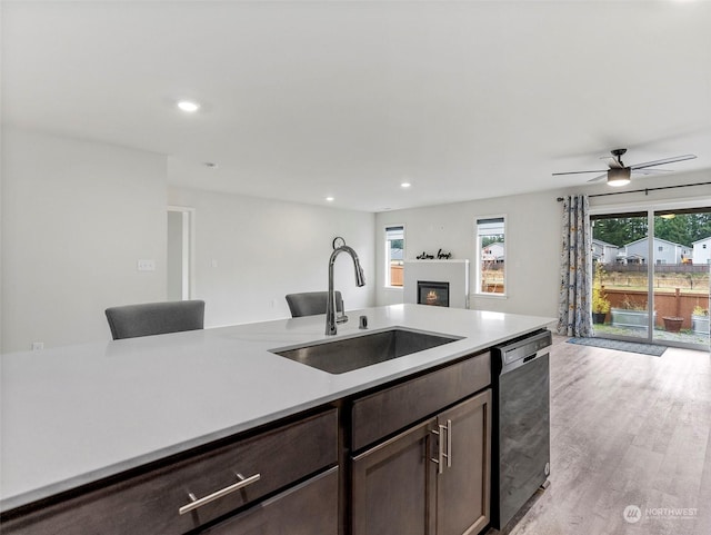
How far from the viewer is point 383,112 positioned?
2990mm

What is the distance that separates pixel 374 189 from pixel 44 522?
5.93 m

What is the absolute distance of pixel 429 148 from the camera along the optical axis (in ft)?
12.9

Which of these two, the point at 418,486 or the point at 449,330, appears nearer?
the point at 418,486

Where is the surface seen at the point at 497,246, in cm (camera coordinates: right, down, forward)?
(274, -41, 712)

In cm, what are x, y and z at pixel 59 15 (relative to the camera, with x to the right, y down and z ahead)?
(-148, -126, 184)

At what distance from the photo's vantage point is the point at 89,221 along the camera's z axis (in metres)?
3.70

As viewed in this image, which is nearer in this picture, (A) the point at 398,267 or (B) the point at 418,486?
(B) the point at 418,486

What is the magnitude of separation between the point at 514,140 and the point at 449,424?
3.20m

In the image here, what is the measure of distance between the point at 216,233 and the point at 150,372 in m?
5.69

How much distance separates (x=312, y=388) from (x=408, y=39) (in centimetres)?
191

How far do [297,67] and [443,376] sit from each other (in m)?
2.03

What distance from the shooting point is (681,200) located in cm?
504

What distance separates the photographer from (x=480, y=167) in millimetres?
4723

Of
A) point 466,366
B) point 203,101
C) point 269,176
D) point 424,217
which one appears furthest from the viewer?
point 424,217

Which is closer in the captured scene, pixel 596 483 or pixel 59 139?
pixel 596 483

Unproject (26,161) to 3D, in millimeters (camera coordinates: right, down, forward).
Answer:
(-3024, -969, 3387)

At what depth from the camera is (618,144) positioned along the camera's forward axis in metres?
3.72

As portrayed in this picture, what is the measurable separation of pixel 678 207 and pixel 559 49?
15.1 feet

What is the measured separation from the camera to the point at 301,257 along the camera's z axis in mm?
7746

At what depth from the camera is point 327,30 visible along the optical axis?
6.36ft

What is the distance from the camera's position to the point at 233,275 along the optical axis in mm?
6691

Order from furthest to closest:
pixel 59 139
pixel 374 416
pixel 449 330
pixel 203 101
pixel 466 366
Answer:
1. pixel 59 139
2. pixel 203 101
3. pixel 449 330
4. pixel 466 366
5. pixel 374 416
